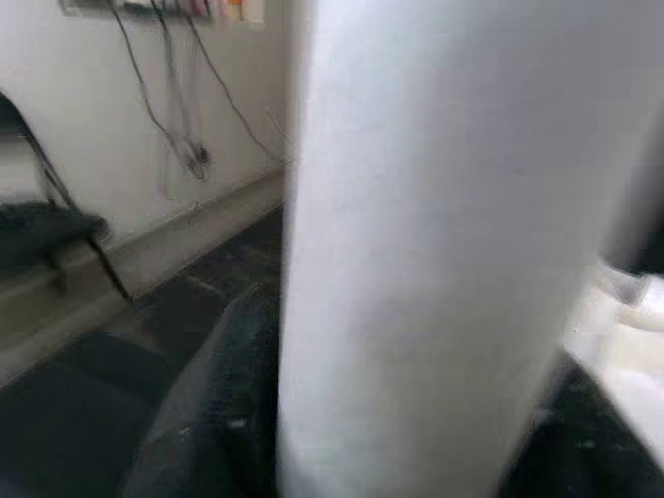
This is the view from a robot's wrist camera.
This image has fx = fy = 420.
| the surface at (577, 93) z-depth (inches) | 1.7 |
| distance camera to the surface at (406, 156) (inches) | 1.8 |
| distance camera to the surface at (295, 472) (inches) | 2.4 |
| camera range to the surface at (258, 348) (inches) | 2.6 |
